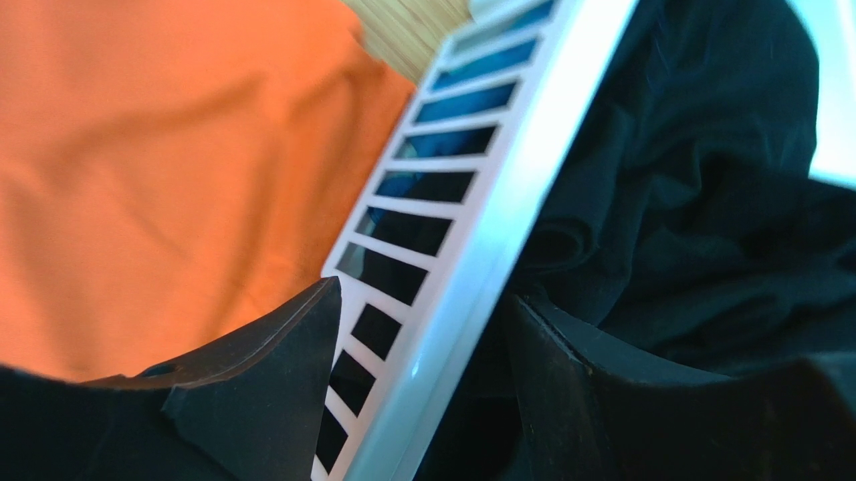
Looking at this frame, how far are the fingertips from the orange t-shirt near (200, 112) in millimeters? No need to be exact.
134 mm from the fingertips.

